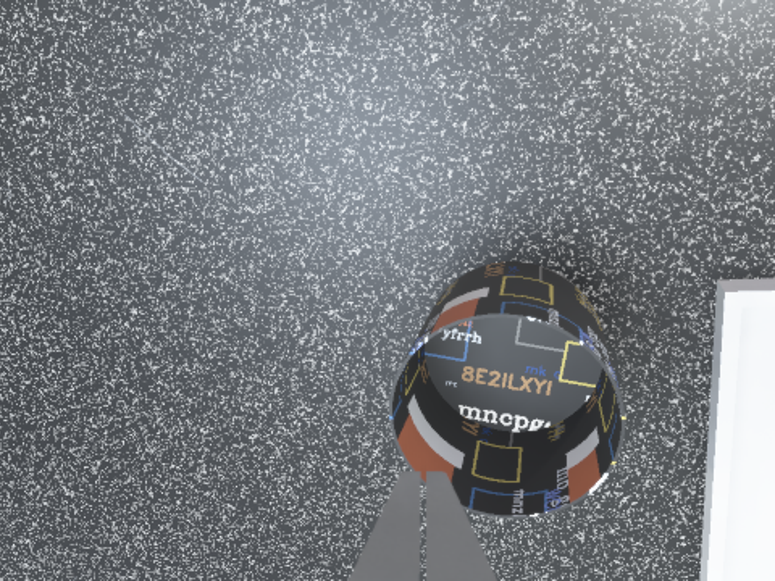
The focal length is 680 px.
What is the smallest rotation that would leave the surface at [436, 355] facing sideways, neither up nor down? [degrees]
90 degrees
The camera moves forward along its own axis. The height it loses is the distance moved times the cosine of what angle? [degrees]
24 degrees
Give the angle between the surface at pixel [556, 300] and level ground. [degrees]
87 degrees
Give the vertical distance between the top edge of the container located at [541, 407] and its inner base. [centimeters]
4.8 cm
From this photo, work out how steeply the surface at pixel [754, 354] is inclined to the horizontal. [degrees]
0 degrees
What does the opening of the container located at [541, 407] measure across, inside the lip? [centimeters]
7.1 cm
